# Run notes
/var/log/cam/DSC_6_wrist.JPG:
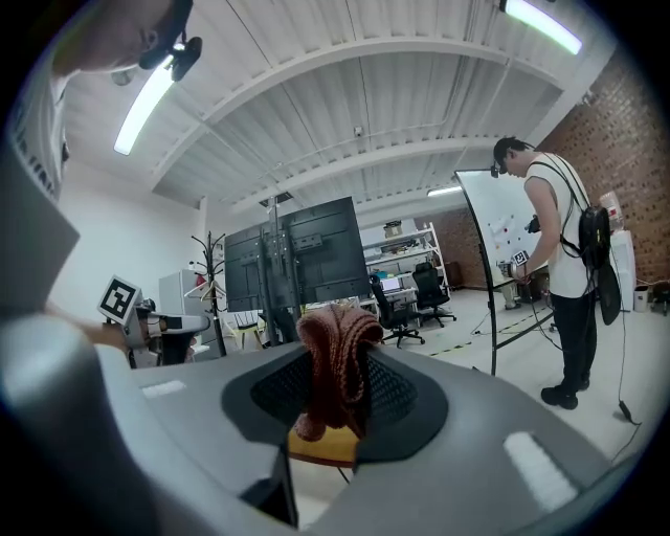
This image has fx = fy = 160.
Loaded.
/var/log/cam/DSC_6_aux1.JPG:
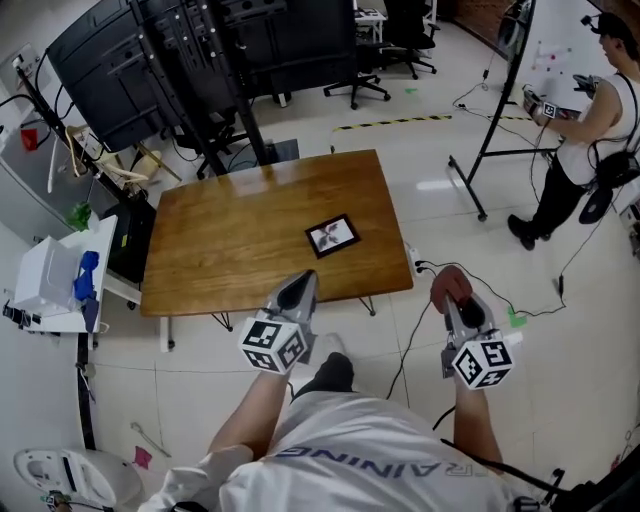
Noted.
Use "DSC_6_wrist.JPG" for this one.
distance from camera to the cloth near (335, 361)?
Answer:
That's 0.09 m.
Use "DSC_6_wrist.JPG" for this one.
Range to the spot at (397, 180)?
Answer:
Maybe 2.97 m.
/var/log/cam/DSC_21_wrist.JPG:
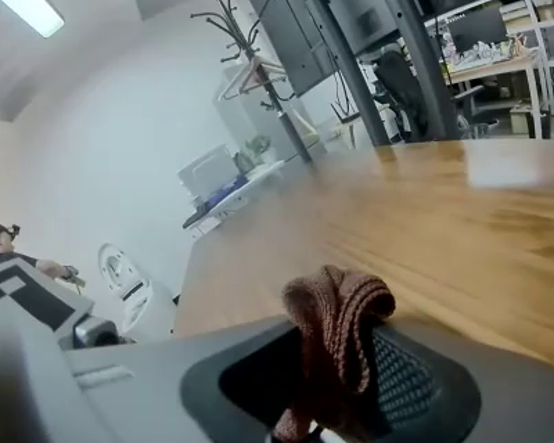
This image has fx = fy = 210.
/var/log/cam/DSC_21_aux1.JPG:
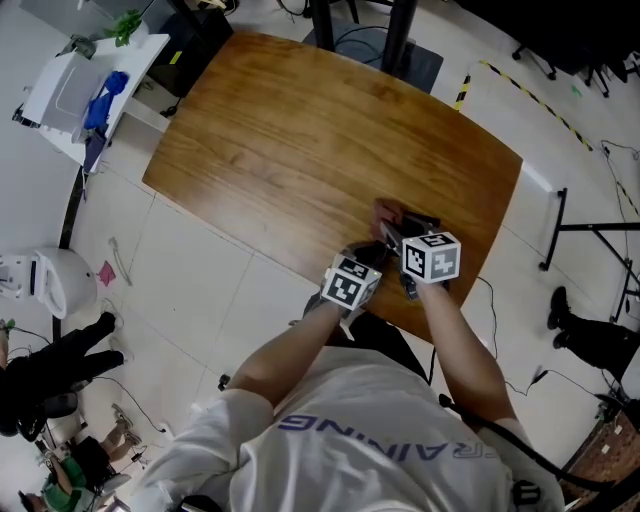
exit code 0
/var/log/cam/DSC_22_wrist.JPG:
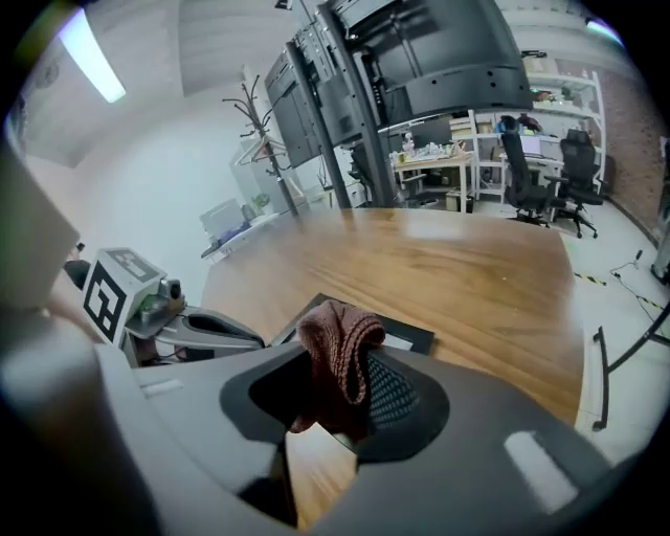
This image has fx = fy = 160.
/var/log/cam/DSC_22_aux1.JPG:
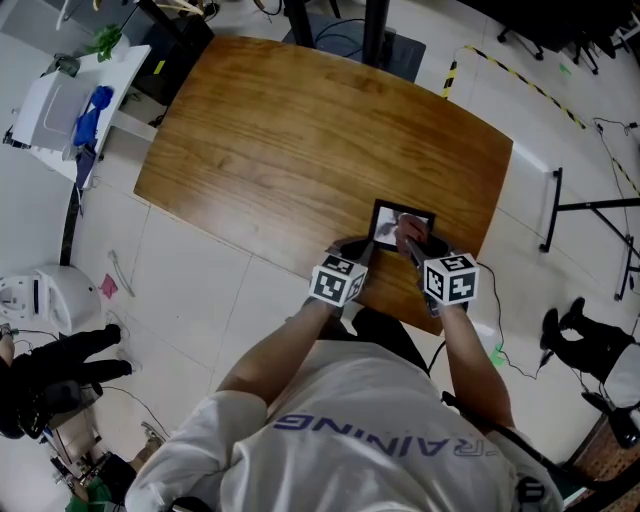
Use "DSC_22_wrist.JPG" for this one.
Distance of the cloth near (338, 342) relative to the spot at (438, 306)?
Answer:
It's about 0.13 m.
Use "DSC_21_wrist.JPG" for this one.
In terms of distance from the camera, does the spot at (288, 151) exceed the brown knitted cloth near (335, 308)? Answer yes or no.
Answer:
Yes
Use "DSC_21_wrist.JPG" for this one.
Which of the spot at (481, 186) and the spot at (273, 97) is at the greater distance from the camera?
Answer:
Farther: the spot at (273, 97)
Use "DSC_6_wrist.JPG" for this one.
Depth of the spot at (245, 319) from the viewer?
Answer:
2.27 m, roughly.
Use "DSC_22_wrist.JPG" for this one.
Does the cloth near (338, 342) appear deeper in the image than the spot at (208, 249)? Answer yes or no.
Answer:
No
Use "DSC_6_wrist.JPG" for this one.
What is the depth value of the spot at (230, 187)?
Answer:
Estimated at 2.28 m.
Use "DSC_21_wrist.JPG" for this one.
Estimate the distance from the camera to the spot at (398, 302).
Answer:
That's 0.14 m.
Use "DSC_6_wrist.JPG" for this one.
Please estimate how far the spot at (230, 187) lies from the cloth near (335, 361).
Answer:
~3.20 m
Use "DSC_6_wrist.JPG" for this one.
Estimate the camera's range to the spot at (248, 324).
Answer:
Depth: 2.22 m.
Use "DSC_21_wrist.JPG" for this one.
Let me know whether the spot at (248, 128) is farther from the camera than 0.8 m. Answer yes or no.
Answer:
Yes
